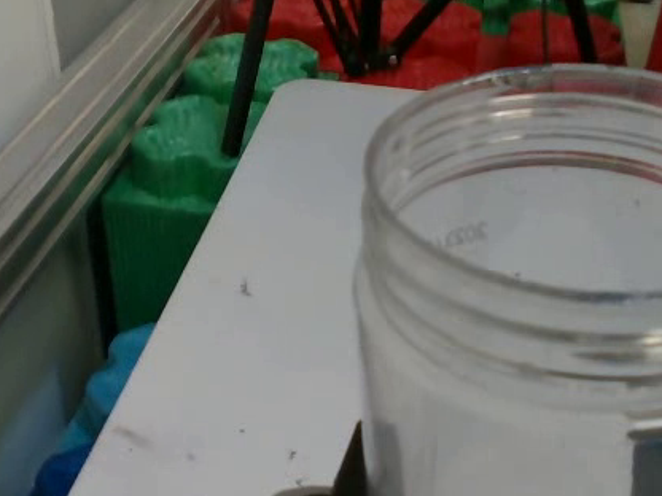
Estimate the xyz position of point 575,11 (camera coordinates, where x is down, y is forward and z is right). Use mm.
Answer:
(-212, 882, 220)

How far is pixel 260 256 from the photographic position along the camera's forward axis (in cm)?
56.9

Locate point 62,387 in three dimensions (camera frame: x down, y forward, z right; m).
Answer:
(0.133, 0.919, -0.256)

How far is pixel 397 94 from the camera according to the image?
759 mm

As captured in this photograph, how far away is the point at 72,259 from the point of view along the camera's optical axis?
2.956 feet

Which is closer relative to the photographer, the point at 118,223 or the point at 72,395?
the point at 118,223

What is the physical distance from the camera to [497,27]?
1.09 meters

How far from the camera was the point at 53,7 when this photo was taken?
31.65 inches

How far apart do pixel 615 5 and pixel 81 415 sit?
2.353 feet

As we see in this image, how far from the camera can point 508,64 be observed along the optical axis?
3.208 feet

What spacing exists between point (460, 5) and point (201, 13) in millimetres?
281

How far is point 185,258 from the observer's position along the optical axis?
799mm

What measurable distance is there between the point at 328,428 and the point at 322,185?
228 millimetres

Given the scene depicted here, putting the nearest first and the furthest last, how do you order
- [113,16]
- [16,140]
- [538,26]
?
[16,140] → [113,16] → [538,26]

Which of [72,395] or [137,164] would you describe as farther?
[72,395]

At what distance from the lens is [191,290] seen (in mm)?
538

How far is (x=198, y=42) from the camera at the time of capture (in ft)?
3.14

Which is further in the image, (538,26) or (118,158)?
(538,26)

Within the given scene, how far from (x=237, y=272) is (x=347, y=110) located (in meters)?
0.23

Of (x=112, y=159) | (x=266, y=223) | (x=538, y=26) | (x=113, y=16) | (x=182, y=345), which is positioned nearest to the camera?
(x=182, y=345)

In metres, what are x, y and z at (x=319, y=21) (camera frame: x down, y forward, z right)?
(-0.232, 1.002, -0.012)

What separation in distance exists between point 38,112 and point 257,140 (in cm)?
17.6
